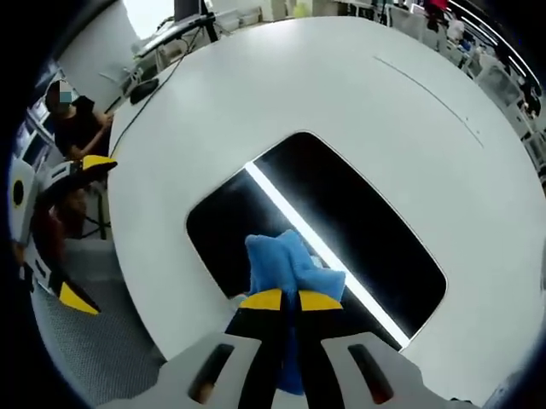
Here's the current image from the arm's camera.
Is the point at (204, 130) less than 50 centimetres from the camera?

yes

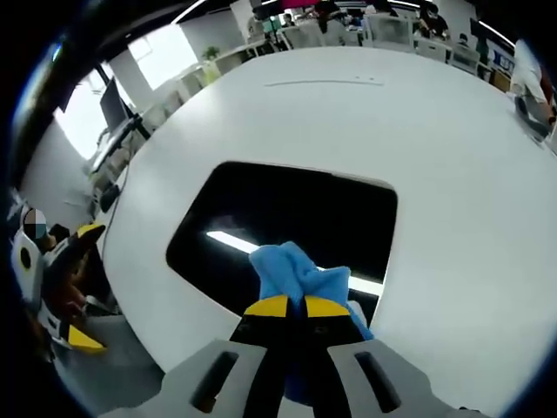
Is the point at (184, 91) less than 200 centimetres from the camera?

no

